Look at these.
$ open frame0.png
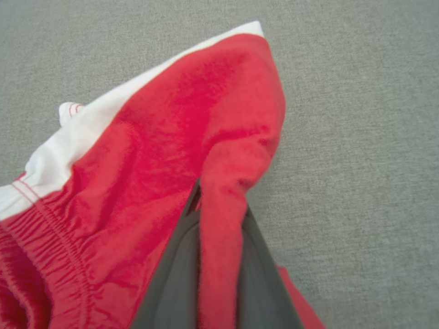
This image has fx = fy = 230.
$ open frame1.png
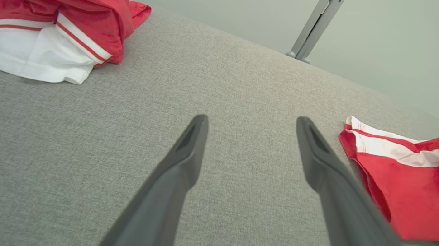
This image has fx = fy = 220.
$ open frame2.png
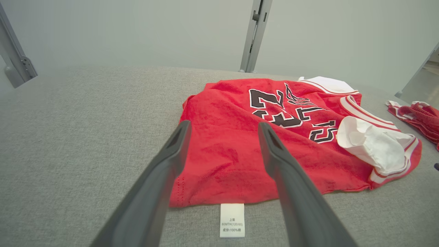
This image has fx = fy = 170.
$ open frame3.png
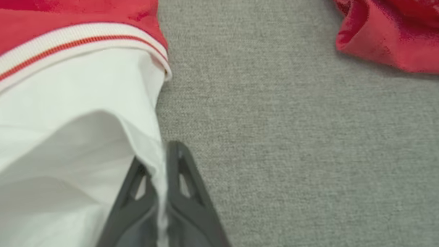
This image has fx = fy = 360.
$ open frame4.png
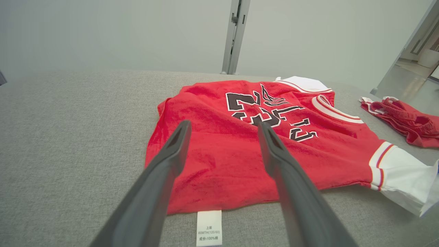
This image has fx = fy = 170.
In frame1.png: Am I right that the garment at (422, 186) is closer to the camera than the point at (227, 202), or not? No.
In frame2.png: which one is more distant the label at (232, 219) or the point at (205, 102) The point at (205, 102).
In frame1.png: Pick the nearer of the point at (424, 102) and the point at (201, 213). The point at (201, 213).
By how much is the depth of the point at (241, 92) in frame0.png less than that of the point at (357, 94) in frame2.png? 274 mm.
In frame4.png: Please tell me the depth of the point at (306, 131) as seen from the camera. 272 mm.
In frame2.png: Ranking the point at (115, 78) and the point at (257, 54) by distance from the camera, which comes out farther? The point at (257, 54).
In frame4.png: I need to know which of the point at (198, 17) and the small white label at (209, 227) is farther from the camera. The point at (198, 17).
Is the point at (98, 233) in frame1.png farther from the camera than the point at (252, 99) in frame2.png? No.
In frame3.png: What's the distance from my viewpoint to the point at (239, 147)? 161 mm.
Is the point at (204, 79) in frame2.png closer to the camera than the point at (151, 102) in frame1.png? No.
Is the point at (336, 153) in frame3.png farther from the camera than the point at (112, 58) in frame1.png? No.
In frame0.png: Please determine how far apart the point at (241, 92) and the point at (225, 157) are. 29 mm.
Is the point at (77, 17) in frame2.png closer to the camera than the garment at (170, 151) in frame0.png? No.
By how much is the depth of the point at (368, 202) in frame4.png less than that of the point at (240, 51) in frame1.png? 195 mm.
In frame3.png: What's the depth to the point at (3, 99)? 117 mm.
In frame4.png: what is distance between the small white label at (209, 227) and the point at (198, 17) 747 mm.
